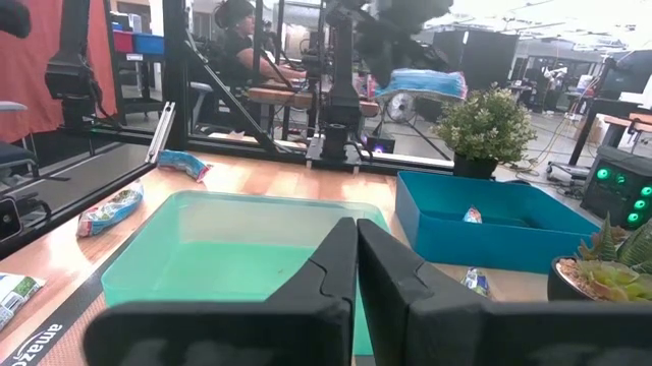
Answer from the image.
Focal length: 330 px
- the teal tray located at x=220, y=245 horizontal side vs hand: Left
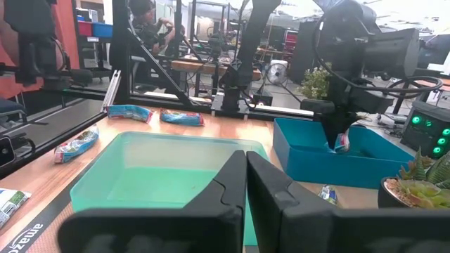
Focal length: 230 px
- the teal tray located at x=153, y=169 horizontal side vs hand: Left
